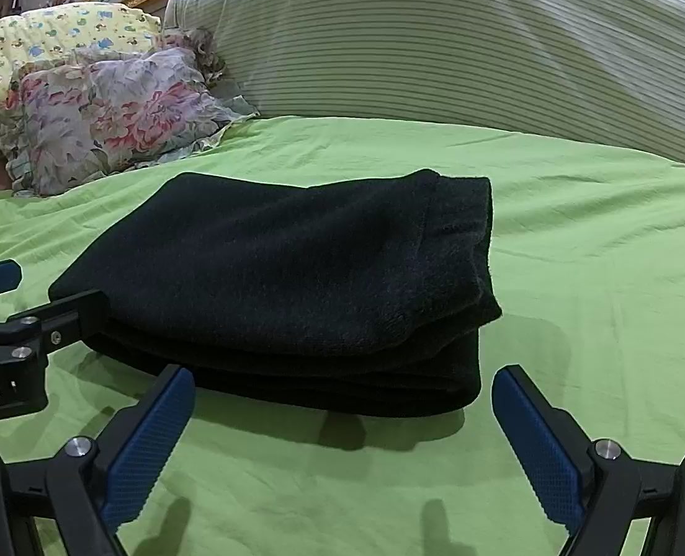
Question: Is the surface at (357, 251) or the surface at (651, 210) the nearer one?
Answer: The surface at (357, 251)

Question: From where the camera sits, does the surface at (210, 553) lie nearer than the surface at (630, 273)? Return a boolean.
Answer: True

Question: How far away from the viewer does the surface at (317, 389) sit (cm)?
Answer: 17.5 cm

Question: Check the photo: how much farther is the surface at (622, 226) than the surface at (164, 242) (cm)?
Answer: 4.7 cm

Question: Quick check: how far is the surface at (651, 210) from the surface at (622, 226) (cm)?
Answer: 5.7 cm

